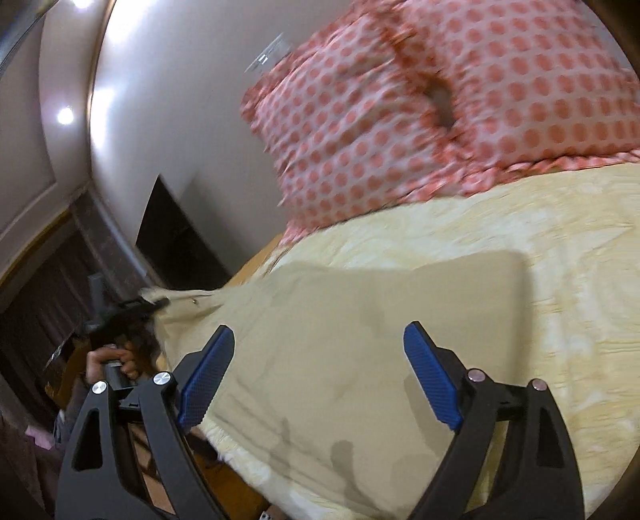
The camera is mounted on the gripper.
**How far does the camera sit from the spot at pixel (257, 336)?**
13.2 inches

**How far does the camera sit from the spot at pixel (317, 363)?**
8.9 inches

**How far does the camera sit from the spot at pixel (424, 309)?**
7.9 inches

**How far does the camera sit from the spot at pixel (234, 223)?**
41.1 inches

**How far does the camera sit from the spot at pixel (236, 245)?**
44.9 inches

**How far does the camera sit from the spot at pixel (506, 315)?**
5.5 inches

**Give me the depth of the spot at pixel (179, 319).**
16.6 inches

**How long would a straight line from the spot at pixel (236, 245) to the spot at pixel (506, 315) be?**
45.0 inches

